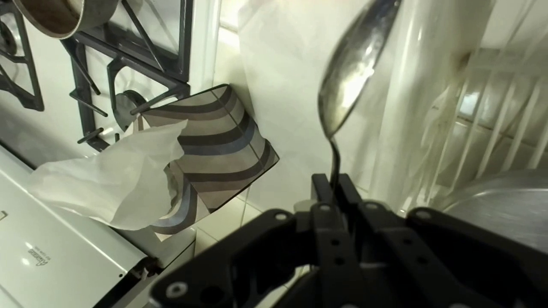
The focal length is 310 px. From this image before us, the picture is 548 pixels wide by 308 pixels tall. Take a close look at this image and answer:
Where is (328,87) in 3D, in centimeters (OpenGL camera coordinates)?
(2.6, 3.4, -15.3)

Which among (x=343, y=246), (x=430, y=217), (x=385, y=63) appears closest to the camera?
(x=343, y=246)

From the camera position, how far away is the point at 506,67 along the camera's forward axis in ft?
0.784

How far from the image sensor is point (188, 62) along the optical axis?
41.8cm

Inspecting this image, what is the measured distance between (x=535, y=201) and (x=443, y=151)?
0.086 m

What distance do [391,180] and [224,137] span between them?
0.622 ft

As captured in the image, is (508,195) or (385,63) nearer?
(508,195)

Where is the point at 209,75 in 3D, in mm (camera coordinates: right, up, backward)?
(-86, 103, -404)

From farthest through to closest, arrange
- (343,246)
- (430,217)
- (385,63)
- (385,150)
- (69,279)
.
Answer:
(69,279), (385,63), (385,150), (430,217), (343,246)

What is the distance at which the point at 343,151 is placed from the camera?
13.44 inches

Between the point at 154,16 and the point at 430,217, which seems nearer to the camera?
the point at 430,217

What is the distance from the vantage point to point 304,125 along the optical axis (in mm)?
354

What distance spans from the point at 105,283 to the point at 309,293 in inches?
17.80

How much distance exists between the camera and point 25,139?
0.796 m

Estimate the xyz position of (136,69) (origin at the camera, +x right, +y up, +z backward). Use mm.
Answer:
(-209, 131, -471)

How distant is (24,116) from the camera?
754mm

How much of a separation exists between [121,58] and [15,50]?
0.354 metres

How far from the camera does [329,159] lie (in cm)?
35.5

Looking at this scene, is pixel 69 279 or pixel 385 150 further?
pixel 69 279

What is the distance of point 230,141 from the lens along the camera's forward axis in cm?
34.2

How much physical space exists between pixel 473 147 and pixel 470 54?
3.10 inches

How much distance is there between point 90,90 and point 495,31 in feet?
1.947

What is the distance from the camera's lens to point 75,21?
432 millimetres
